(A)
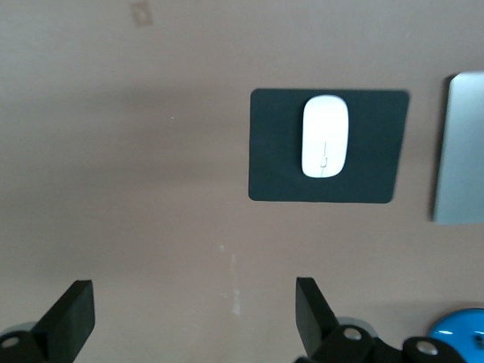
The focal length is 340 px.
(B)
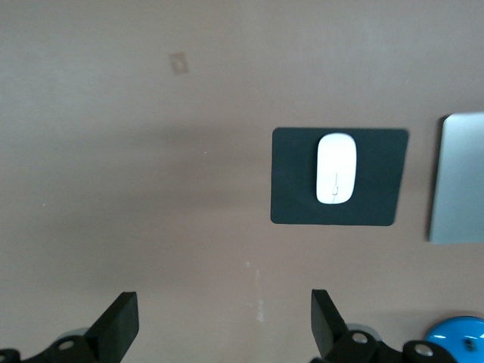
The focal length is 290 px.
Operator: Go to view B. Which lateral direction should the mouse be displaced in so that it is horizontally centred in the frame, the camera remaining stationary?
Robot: left
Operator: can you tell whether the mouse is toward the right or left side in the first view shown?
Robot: right
